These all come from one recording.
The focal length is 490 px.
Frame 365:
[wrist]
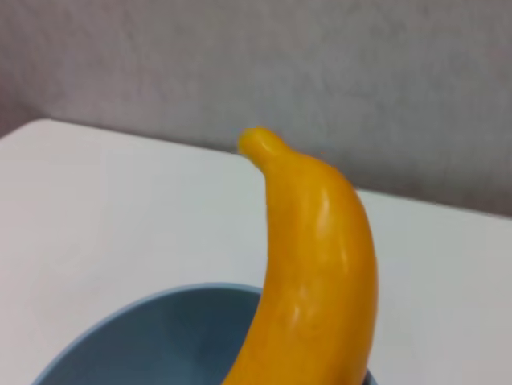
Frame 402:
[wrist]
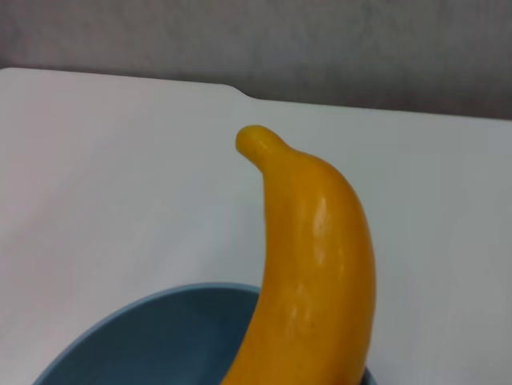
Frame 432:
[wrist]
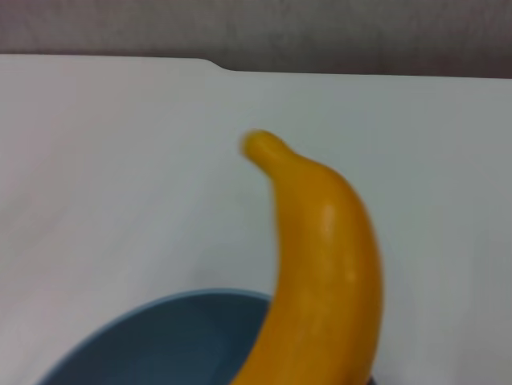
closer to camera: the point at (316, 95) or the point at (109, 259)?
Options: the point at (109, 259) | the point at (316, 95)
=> the point at (109, 259)
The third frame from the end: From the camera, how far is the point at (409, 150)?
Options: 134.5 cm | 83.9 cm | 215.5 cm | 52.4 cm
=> 52.4 cm
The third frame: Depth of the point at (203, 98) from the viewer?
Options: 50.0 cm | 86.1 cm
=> 50.0 cm
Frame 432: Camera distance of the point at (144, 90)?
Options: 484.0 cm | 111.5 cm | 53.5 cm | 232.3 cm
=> 53.5 cm
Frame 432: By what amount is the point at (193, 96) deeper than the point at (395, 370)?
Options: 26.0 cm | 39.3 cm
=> 26.0 cm
